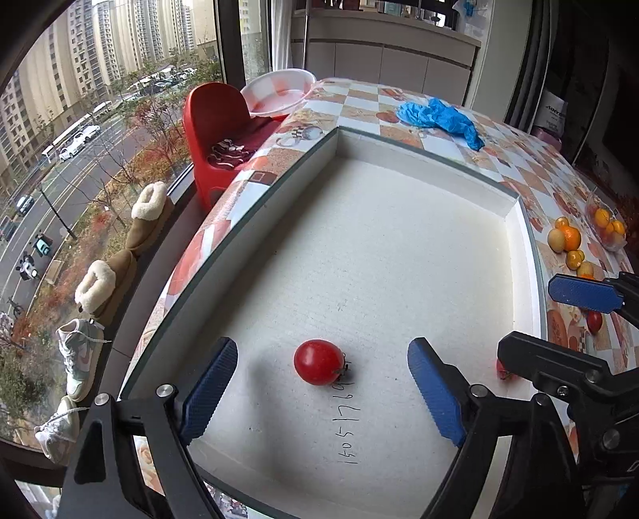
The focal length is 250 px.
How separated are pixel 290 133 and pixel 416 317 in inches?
10.29

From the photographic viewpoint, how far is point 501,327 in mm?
143

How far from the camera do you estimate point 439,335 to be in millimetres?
140

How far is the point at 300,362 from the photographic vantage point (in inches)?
4.32

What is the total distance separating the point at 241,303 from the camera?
148 millimetres

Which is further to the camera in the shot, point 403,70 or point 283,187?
point 403,70

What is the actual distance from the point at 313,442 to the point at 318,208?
0.169 m

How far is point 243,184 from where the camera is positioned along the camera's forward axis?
21.5cm

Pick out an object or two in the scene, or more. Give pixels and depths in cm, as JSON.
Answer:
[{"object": "white tray", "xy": [399, 240], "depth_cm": 18.3}]

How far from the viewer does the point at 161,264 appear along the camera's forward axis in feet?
2.353

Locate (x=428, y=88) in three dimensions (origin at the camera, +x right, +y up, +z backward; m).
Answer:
(0.678, 1.178, -1.134)

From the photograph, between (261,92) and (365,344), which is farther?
(261,92)

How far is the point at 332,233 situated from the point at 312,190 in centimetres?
5.6

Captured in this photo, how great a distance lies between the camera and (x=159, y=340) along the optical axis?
101 mm

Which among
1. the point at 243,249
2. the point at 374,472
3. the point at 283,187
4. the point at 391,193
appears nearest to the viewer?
the point at 374,472

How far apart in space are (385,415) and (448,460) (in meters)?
0.052

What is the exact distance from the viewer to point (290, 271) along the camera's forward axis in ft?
0.533

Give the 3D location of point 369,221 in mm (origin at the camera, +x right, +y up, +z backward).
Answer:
(38, 41, -193)
